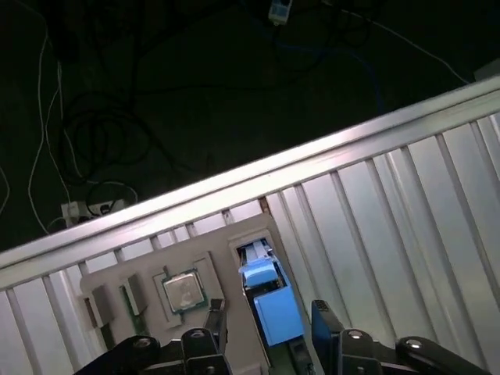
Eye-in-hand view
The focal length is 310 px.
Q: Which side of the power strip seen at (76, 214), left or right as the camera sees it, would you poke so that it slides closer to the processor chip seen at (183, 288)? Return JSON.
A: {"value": "left"}
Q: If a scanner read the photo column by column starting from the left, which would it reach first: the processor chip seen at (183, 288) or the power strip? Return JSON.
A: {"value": "the power strip"}
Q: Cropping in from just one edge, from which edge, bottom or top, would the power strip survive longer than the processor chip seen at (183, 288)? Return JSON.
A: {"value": "bottom"}
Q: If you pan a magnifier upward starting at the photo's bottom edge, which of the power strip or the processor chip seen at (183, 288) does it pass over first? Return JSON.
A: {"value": "the processor chip"}
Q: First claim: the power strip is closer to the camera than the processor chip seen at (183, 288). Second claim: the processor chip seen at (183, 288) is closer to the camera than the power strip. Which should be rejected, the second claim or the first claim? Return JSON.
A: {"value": "the first claim"}
